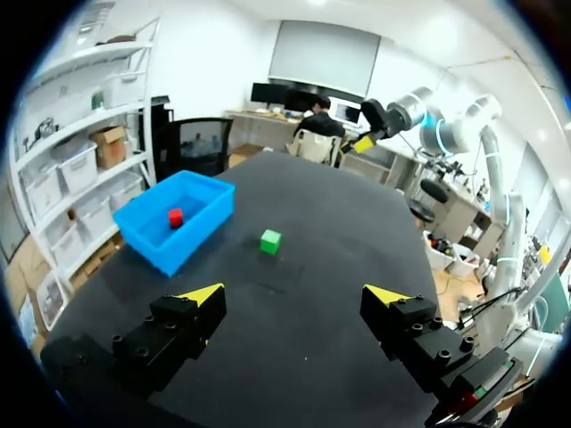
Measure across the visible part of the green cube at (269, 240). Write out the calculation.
Actual size ≈ 4.2 cm
Edges: (266, 252), (273, 231)
Size in pixels = √((273 - 266)² + (252 - 231)²) = 22 px
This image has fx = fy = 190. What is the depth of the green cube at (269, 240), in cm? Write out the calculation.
Distance from the camera = focal length · actual size / size in pixels = 190 · 4.2 / 22 = 36.3 cm
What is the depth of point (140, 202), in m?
0.297
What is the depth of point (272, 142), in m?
3.137
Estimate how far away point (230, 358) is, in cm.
18.1
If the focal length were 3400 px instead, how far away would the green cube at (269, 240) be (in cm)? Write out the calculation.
Distance from the camera = focal length · actual size / size in pixels = 3400 · 4.2 / 22 = 649.1 cm
